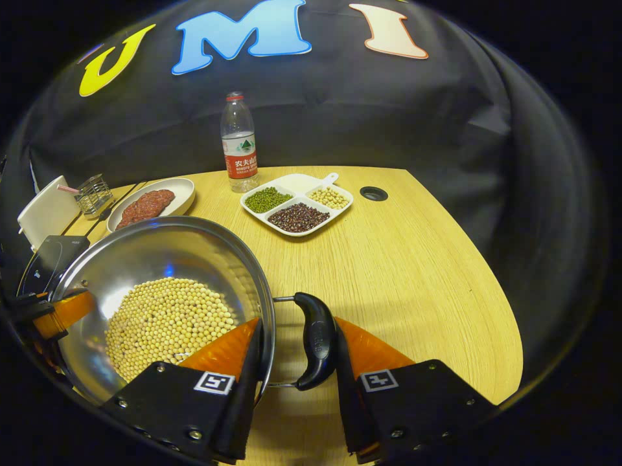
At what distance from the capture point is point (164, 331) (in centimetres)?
14.8

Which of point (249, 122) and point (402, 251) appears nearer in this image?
point (402, 251)

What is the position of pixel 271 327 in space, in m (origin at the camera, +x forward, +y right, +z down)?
(0.119, -0.024, 0.069)

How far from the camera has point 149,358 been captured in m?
0.117

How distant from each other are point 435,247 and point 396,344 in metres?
0.179

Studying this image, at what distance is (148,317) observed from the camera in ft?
0.508

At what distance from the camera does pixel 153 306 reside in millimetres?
167

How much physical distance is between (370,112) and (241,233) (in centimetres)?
42.4

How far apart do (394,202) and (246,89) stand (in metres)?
0.432

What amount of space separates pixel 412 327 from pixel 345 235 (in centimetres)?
16.8

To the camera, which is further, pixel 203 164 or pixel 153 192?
pixel 203 164

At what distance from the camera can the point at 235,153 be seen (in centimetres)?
33.2

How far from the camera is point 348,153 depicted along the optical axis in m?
0.478

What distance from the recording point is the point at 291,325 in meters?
0.184

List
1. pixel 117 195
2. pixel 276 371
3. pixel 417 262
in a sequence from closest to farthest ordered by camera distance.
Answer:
pixel 276 371 < pixel 417 262 < pixel 117 195

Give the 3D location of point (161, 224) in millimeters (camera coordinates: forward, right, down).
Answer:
(192, -169, -13)

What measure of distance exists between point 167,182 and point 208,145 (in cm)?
15.2

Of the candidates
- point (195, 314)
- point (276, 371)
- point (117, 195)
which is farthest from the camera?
point (117, 195)

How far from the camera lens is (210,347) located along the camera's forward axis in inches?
3.49

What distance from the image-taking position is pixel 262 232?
0.298 metres

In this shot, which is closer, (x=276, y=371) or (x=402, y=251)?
(x=276, y=371)

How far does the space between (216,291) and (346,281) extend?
0.144 meters

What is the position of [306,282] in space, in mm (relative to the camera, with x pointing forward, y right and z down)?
(227, -5, 63)
